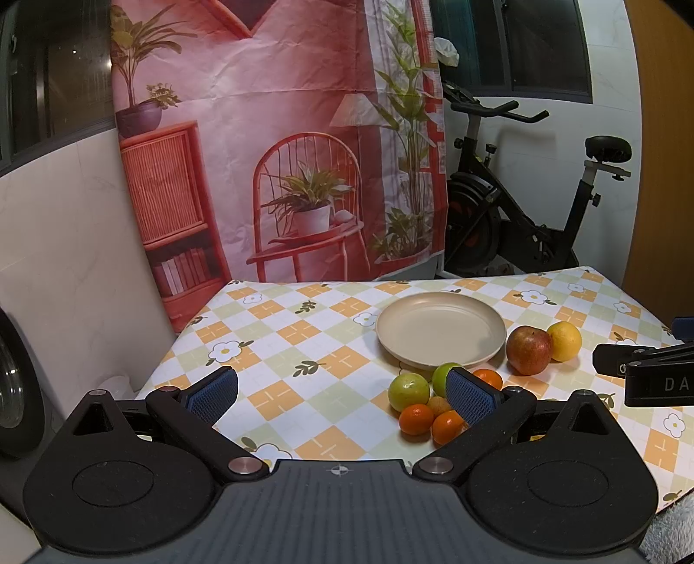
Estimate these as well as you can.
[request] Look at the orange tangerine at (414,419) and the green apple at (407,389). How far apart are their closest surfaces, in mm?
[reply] 12
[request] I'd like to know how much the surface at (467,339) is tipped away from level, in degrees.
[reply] 1
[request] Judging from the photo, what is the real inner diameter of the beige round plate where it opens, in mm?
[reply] 185
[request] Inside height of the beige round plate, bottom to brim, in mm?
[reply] 21
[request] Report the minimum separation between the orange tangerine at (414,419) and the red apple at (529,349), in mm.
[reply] 141
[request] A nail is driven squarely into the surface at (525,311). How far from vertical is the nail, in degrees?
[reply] 0
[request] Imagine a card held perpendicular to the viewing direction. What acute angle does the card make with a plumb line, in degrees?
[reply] 26
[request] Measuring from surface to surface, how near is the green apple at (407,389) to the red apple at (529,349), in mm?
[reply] 127
